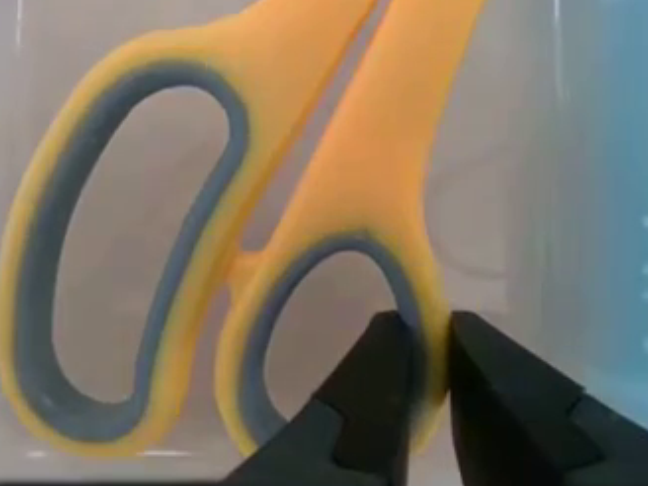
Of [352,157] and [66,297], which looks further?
[66,297]

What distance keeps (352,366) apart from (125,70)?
0.177ft

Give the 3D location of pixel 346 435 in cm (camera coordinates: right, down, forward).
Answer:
(0.2, 2.0, 6.5)

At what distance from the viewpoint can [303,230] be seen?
9.7 cm

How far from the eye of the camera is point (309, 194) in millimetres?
96

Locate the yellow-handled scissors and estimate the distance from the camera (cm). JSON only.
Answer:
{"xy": [228, 202], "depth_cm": 9.5}

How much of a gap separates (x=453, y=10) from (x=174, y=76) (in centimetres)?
4.1

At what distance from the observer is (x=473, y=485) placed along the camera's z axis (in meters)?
0.087

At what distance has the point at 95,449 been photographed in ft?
0.347

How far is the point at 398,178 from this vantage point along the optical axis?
0.312ft

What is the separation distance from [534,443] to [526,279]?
8.2 centimetres

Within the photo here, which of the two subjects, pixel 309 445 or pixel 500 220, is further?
pixel 500 220

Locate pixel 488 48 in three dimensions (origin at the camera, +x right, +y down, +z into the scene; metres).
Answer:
(0.038, -0.045, 0.144)

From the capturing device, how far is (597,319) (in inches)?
5.54

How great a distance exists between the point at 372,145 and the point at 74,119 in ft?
0.150

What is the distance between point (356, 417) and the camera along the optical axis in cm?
6.9

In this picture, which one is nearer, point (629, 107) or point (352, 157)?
point (352, 157)

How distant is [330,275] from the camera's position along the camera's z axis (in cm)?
13.3
